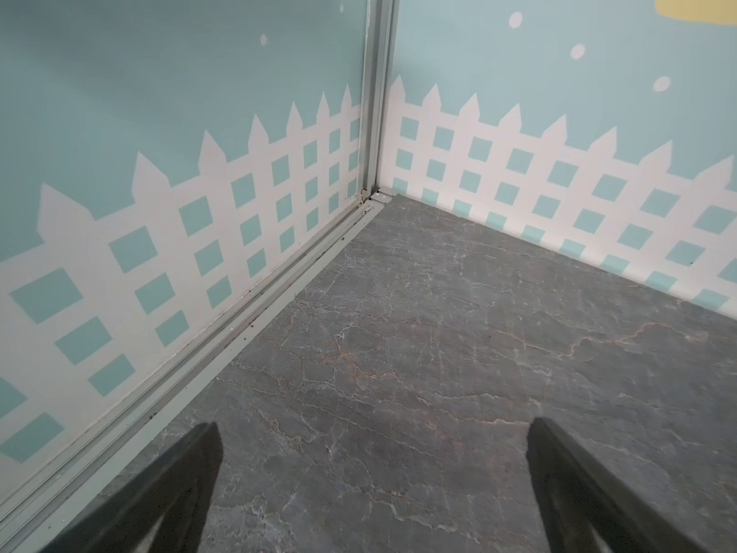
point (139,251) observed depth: 10.4 inches.
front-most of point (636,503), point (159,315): Point (636,503).
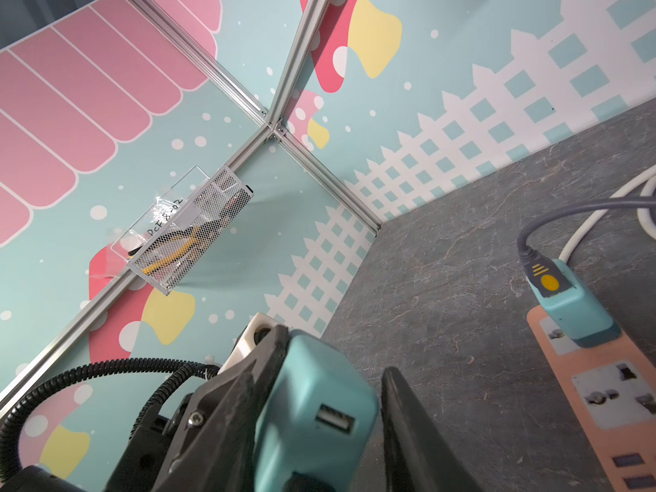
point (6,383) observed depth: 18.3 inches.
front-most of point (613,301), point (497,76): Point (613,301).
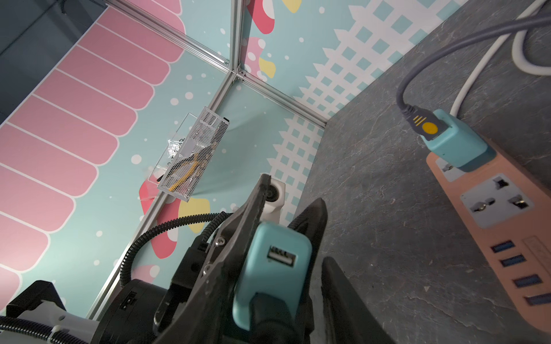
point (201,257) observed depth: 5.5 inches.
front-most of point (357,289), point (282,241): Point (282,241).
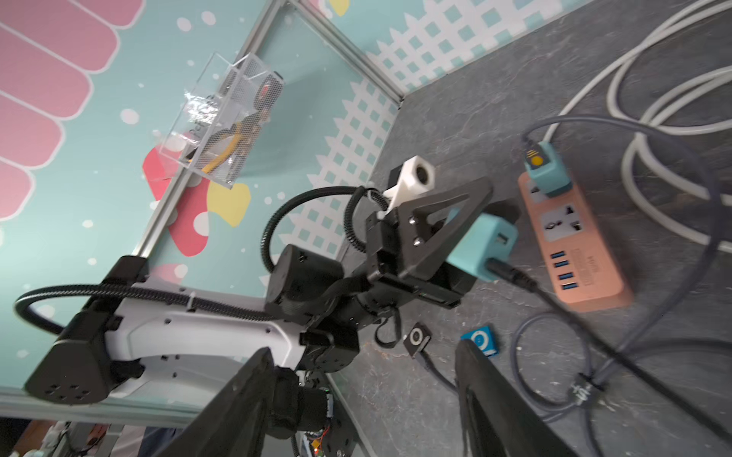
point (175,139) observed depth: 21.6 inches.
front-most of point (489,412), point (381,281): Point (489,412).
